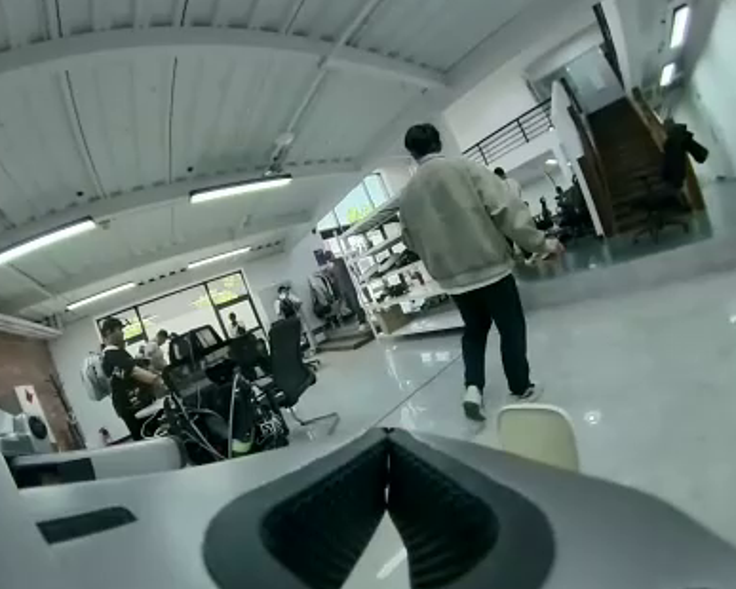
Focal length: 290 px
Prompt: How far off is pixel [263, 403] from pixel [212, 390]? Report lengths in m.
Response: Best guess: 0.325 m.

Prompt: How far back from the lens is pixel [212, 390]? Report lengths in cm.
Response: 152.4 cm.

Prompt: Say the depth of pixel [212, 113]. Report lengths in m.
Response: I'd say 2.099 m.

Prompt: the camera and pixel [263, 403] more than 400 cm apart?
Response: No

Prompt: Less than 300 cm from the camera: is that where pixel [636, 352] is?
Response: Yes

